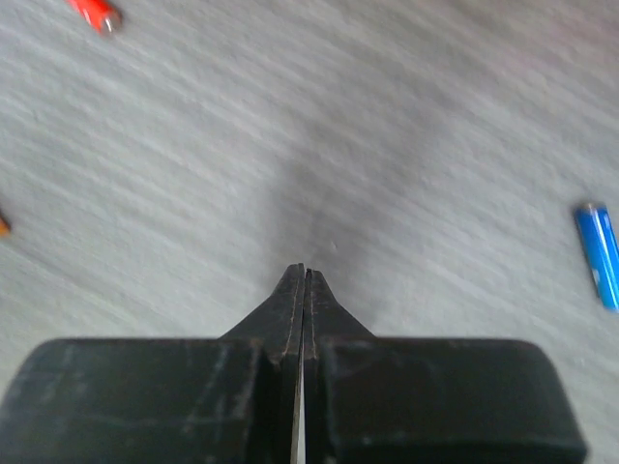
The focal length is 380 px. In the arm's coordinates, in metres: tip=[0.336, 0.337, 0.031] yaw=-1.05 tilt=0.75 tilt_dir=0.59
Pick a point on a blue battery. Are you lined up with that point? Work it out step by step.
Blue battery: at (596, 232)
Where the gripper would land, going straight down: (306, 270)
Gap right in the image: about 0.113 m
Gap up in the image: about 0.020 m
Image right, in the arm's axes = (cos(yaw), sin(yaw)) = (cos(-1.05), sin(-1.05)) = (0.498, -0.867)
Image up, in the arm's axes = (-sin(yaw), cos(yaw)) = (0.867, 0.498)
Move = gap right * image right + gap up * image up = 0.113 * (0.498, -0.867) + 0.020 * (0.867, 0.498) = (0.074, -0.088) m
New position = tip + move = (0.336, 0.337) + (0.074, -0.088) = (0.410, 0.249) m
Length of the move = sqrt(0.074^2 + (-0.088)^2) = 0.115 m
Lined up (within 0.02 m)? 0.115 >= 0.02, so no
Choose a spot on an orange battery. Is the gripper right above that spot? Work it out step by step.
Orange battery: at (100, 14)
Where the gripper would land, going straight down: (306, 270)
Gap right in the image: about -0.076 m
Gap up in the image: about 0.098 m
Image right, in the arm's axes = (cos(yaw), sin(yaw)) = (cos(-1.05), sin(-1.05)) = (0.498, -0.867)
Image up, in the arm's axes = (-sin(yaw), cos(yaw)) = (0.867, 0.498)
Move = gap right * image right + gap up * image up = -0.076 * (0.498, -0.867) + 0.098 * (0.867, 0.498) = (0.047, 0.115) m
New position = tip + move = (0.336, 0.337) + (0.047, 0.115) = (0.383, 0.452) m
Length of the move = sqrt(0.047^2 + 0.115^2) = 0.124 m
Lined up (within 0.02 m)? 0.124 >= 0.02, so no
